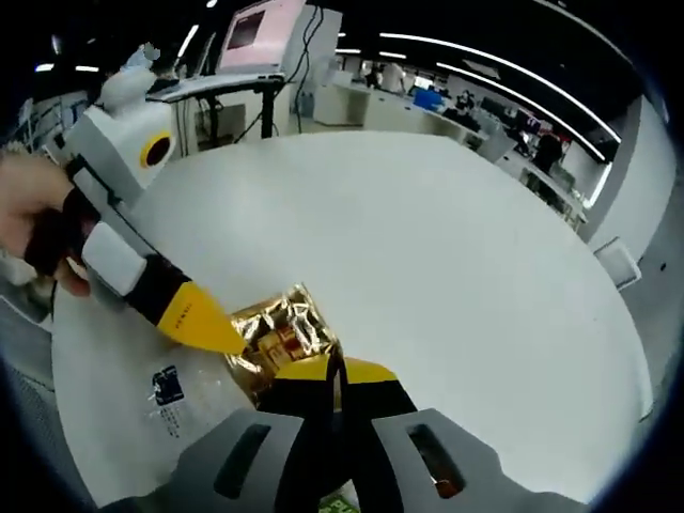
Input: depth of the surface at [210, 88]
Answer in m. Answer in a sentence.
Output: The distance from the camera to the surface at [210, 88] is 0.263m.
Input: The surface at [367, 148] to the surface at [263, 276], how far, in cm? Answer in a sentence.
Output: The distance of the surface at [367, 148] from the surface at [263, 276] is about 37.2cm.
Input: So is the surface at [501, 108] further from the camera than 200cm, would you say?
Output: yes
